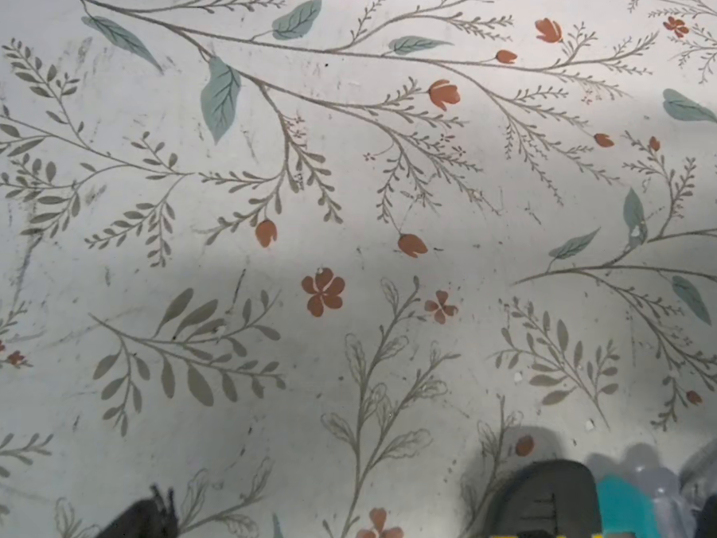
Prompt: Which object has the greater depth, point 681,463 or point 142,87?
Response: Point 142,87.

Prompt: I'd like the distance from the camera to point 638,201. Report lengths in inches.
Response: 9.2 inches.

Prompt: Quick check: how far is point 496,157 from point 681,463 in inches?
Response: The distance is about 5.4 inches.

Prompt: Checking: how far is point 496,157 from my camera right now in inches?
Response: I'd say 9.2 inches.

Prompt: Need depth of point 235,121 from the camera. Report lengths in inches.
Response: Around 9.0 inches.

